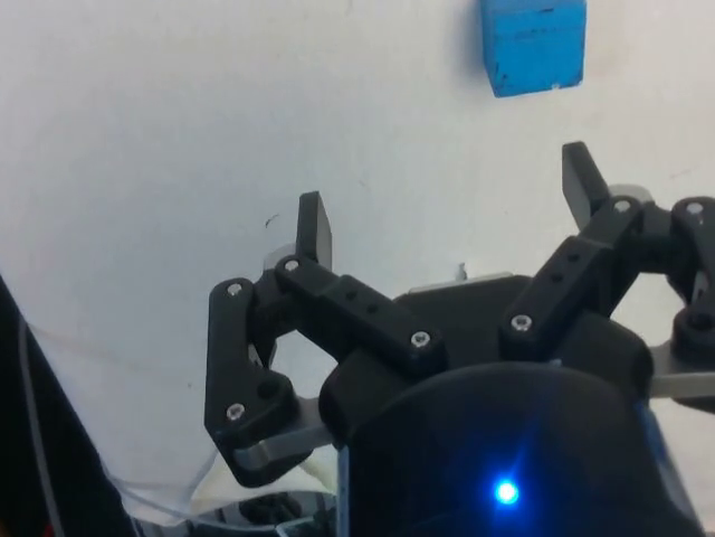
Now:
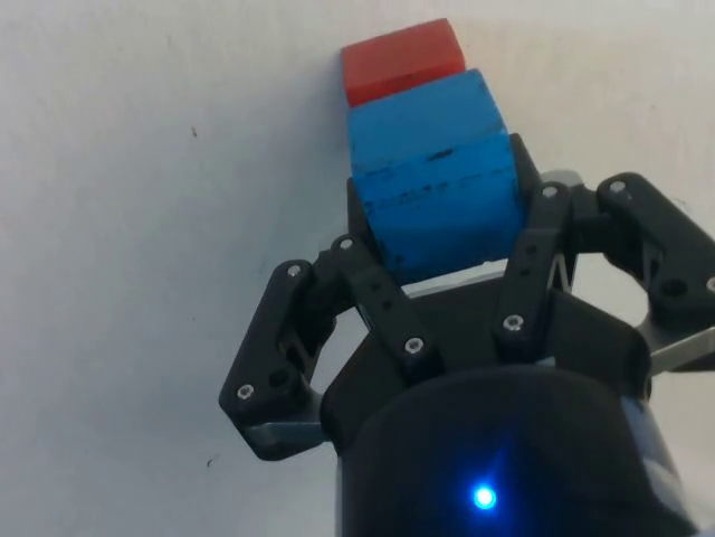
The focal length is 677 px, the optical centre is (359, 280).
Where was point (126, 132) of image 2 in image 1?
out of view
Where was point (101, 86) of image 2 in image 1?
out of view
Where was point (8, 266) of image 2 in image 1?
out of view
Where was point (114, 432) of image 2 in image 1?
[189, 179]
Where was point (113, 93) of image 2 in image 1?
out of view
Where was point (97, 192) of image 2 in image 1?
out of view
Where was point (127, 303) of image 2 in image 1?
[223, 32]
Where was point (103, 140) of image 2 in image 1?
out of view
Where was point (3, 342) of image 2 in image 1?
[104, 63]
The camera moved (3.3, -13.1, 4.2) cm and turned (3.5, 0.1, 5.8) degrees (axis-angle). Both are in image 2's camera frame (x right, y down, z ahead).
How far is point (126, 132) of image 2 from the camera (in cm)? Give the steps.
In image 1: out of view, so can't triangulate
Depth by eye ≈ 32.7 cm
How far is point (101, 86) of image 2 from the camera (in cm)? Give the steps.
In image 1: out of view, so can't triangulate
Depth by eye ≈ 31.3 cm
